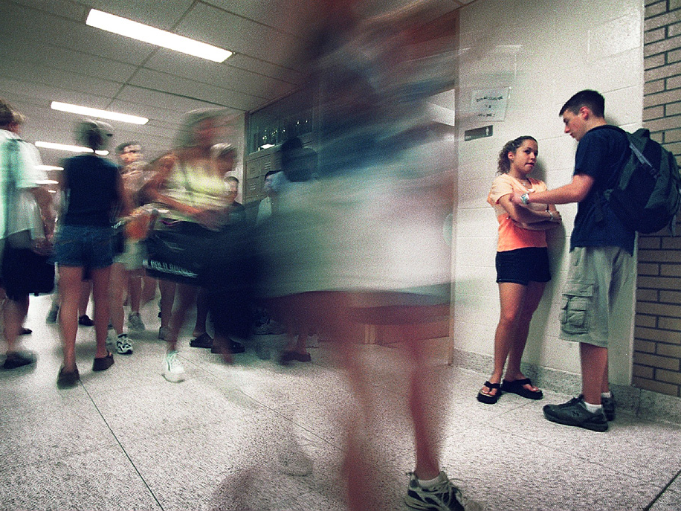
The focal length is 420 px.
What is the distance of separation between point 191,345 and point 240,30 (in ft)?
10.4

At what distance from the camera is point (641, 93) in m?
2.33

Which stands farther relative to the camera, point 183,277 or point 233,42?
point 233,42

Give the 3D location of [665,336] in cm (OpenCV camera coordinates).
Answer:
(169, 42, 223)

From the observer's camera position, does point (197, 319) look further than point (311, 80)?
Yes

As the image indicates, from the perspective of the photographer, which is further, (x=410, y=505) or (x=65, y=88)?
(x=65, y=88)

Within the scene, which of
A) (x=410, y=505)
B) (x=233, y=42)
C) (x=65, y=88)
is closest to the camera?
(x=410, y=505)

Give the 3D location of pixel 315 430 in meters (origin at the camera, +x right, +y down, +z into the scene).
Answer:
(-0.12, 0.80, 1.91)

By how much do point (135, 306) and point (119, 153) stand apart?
163 cm

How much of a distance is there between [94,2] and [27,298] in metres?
2.67

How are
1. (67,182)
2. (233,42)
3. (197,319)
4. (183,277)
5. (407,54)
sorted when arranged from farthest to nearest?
(233,42)
(197,319)
(67,182)
(183,277)
(407,54)

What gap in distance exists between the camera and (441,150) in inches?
43.5

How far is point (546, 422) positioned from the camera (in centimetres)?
214

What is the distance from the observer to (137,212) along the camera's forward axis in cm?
244

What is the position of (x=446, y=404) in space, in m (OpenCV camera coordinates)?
(0.59, 0.83, 2.35)

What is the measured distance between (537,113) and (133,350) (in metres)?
3.42

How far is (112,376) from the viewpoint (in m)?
2.62

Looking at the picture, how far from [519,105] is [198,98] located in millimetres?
4874

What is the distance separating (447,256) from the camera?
1.23 meters

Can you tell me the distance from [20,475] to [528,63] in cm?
344

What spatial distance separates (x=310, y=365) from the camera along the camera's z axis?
297cm

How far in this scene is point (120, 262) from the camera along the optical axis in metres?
3.24

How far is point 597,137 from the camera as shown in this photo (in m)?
2.01
